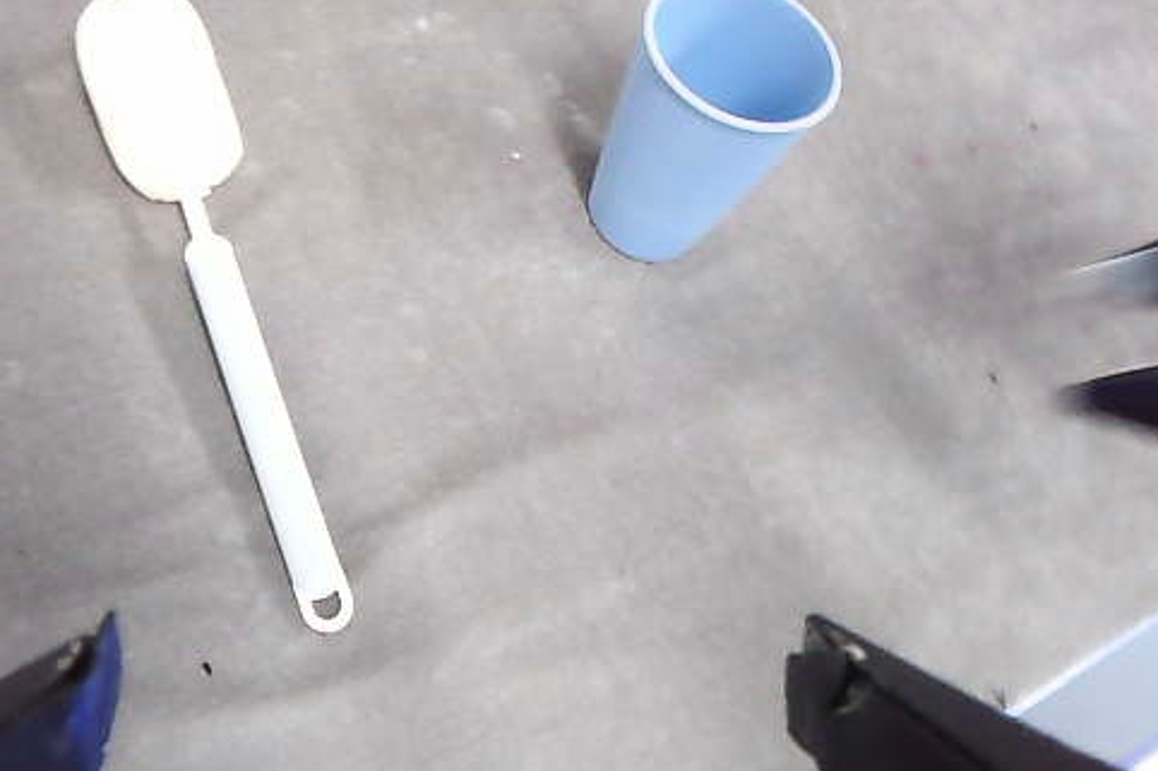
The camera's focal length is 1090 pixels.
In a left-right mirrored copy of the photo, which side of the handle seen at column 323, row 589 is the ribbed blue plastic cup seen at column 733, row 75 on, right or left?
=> left
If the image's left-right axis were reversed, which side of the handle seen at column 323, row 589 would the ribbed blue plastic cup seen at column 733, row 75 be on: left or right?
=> left
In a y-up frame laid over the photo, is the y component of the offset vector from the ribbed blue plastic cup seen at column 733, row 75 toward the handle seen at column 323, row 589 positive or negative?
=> negative
